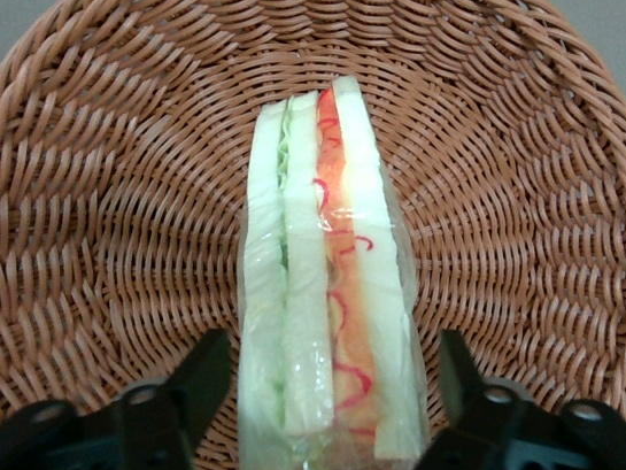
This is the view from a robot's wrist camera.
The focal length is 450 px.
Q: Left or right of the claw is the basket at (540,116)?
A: right
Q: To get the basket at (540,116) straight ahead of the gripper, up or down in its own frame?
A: up
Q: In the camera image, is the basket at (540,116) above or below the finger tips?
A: above
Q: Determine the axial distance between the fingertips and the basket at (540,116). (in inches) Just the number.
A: 2.0
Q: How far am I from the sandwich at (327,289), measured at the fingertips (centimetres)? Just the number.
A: 4.5
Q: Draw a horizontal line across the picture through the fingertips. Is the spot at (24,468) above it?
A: no
